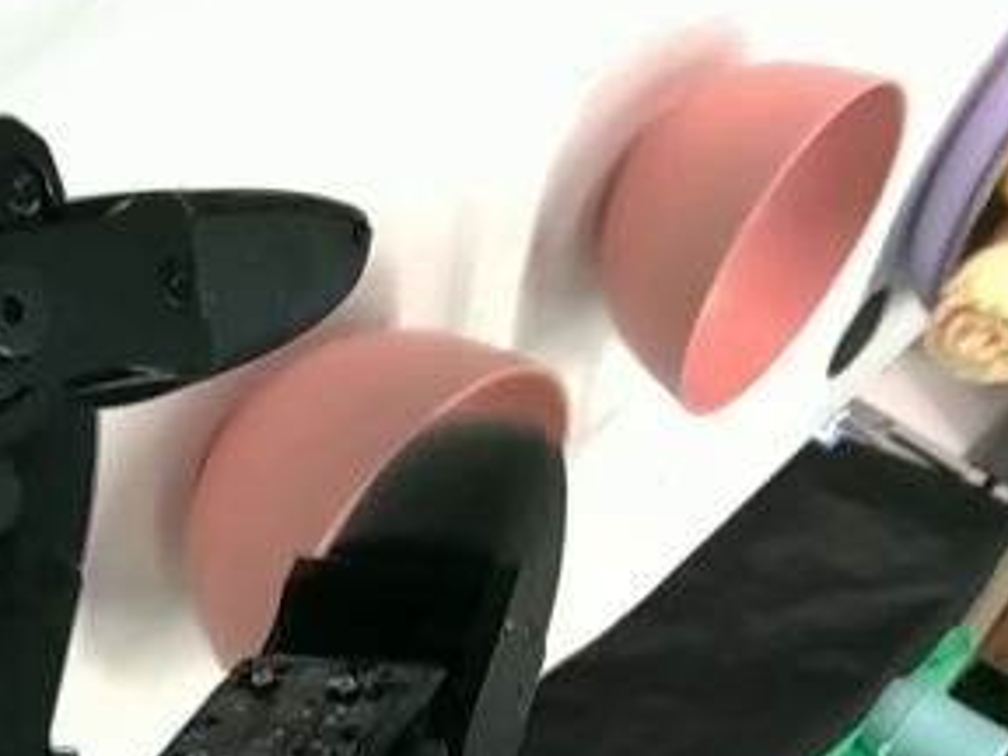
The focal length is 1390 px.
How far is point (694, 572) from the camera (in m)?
1.025
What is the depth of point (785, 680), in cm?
100.5
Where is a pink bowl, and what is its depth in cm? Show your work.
Position in the image: (747, 194)
Edge pixels: (645, 362), (818, 66)
Apparent size = sqrt((818 - 645)^2 + (362 - 66)^2) = 343 px
Real size ≈ 9.9 cm
Distance = focal length * real size / apparent size = 1390 * 9.9 / 343 = 40.1 cm
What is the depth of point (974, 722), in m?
1.023
